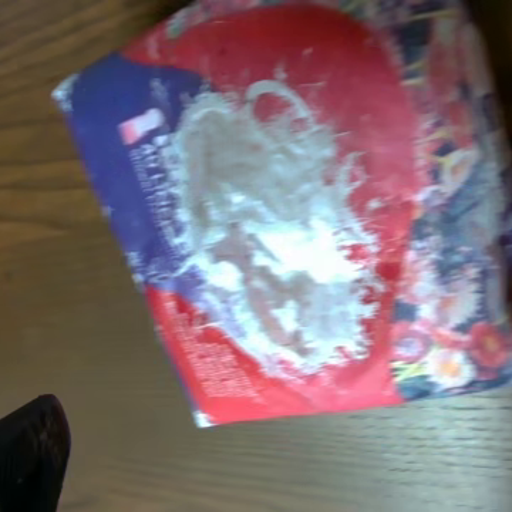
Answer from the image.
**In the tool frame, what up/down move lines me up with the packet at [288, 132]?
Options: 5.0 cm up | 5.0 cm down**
5.0 cm up

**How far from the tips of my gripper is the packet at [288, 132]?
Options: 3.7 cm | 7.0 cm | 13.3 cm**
7.0 cm

